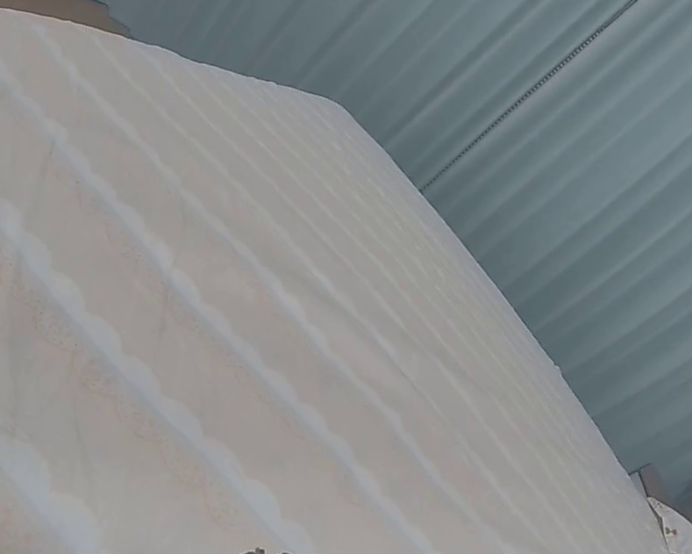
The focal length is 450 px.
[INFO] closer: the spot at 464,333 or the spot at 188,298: spot at 188,298
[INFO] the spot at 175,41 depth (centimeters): 155.3
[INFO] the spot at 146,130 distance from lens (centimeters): 35.6
